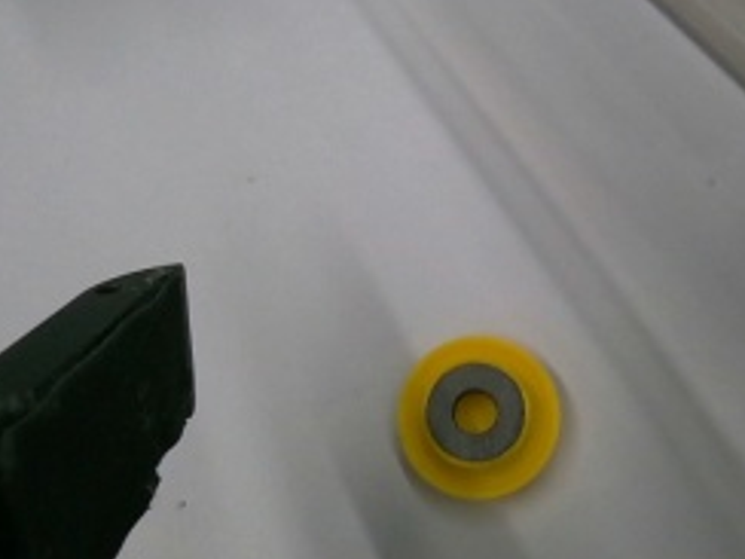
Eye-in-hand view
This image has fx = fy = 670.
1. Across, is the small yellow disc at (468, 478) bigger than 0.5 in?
Yep.
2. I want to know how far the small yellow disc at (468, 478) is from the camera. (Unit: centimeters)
Approx. 11.8 cm.
